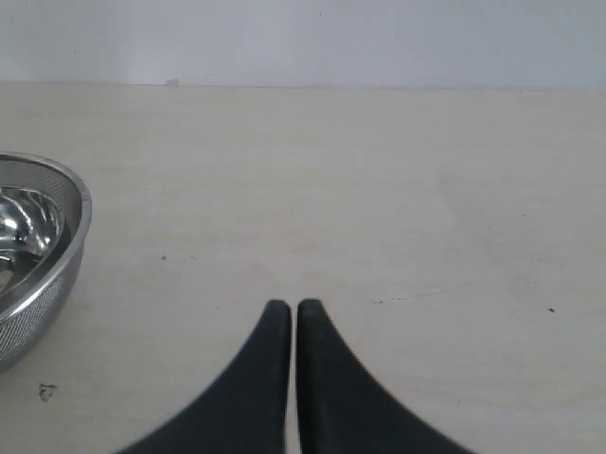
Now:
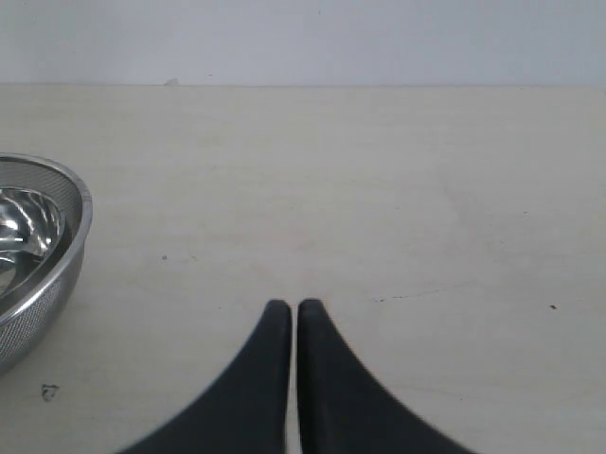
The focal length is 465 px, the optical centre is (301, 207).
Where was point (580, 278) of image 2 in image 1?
[578, 281]
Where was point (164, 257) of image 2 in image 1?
[163, 258]
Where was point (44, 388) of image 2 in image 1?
[42, 387]
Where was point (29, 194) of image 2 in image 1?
[29, 193]
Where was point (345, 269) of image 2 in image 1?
[343, 270]
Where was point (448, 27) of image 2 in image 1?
[447, 31]
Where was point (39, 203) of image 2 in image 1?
[38, 203]
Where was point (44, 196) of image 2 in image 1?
[43, 195]
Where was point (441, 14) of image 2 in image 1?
[441, 18]
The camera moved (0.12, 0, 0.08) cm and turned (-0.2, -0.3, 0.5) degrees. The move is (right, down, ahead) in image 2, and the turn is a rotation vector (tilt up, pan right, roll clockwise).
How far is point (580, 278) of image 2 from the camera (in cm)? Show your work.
Same point in image 1: (578, 281)
Lens distortion: small
Without the rotation = (578, 281) rotated by (0.2, 0.3, -0.5) degrees = (582, 277)
Shift in x = 582 - 580 = 2 px, too small to triangulate
Estimated depth ≈ 35.7 cm
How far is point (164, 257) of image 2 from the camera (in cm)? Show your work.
Same point in image 1: (163, 258)
Lens distortion: small
Without the rotation = (163, 258) rotated by (0.2, 0.3, -0.5) degrees = (166, 257)
Shift in x = 166 - 164 = 2 px, too small to triangulate
Estimated depth ≈ 38.4 cm
